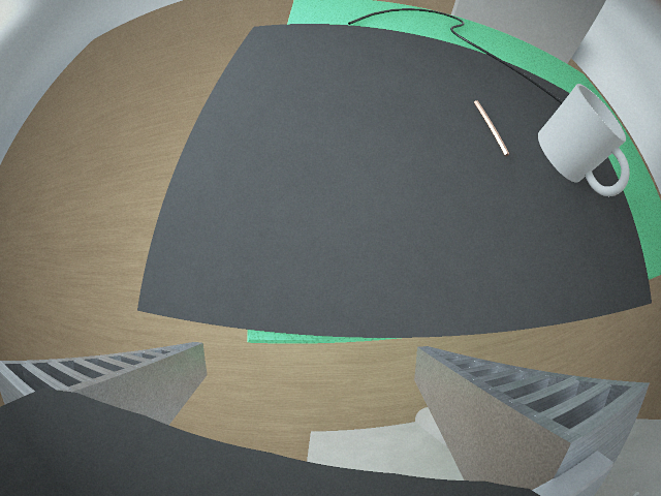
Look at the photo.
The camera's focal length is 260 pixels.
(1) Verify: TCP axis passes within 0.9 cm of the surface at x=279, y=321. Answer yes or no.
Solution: no
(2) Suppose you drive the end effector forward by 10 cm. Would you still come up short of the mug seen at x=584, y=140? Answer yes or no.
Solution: no
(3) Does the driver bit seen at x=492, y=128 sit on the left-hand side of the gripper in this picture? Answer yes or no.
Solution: no
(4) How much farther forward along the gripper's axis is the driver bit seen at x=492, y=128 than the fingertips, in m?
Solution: 0.092 m
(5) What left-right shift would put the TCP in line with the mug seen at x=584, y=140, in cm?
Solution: right: 24.4 cm
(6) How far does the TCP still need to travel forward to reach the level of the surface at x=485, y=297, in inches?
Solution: 1.8 in
